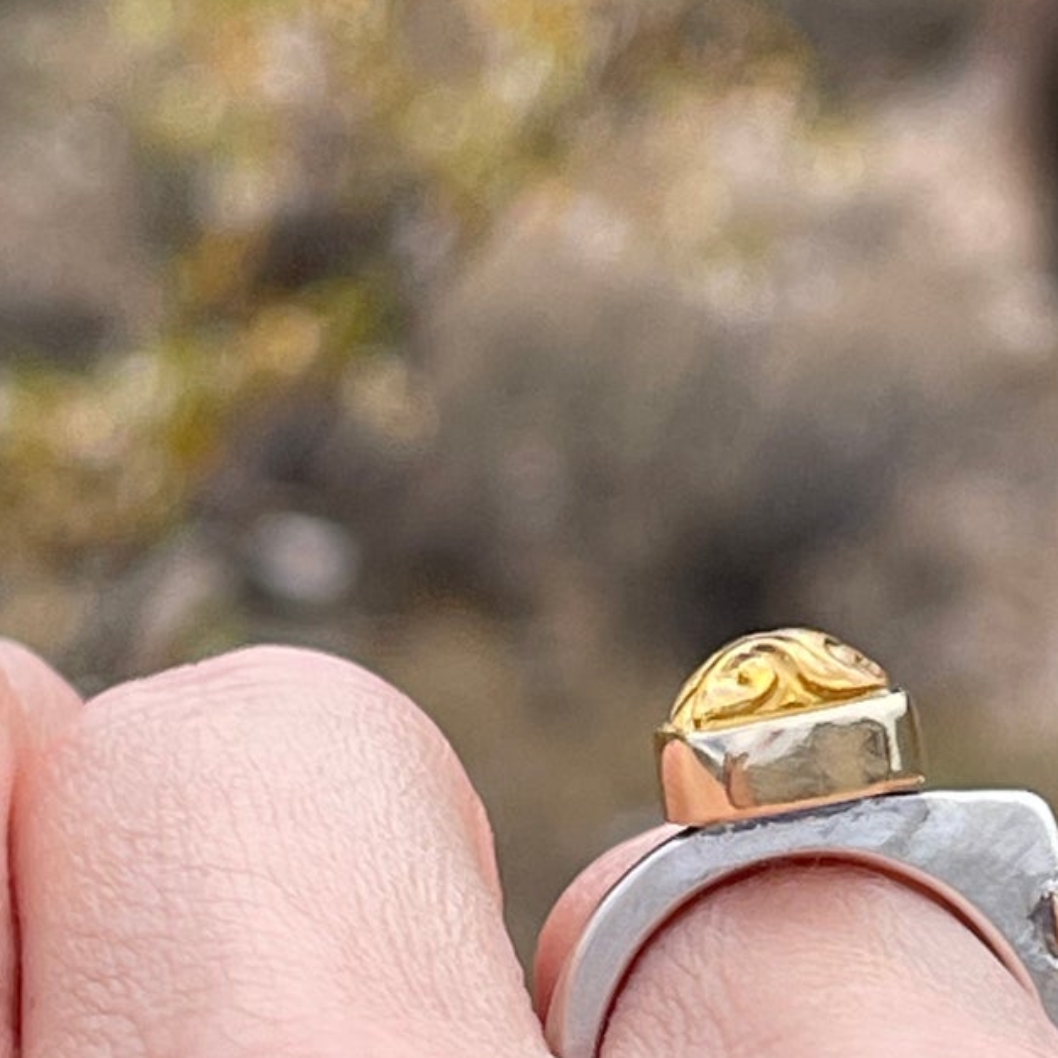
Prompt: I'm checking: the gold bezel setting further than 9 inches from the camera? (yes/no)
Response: No.

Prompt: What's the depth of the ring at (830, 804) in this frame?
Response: 5.5 inches.

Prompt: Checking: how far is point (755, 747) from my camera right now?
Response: 5.5 inches.

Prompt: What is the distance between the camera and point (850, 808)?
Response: 5.5 inches.

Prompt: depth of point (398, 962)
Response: 5.2 inches.

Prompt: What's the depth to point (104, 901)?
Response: 5.2 inches.

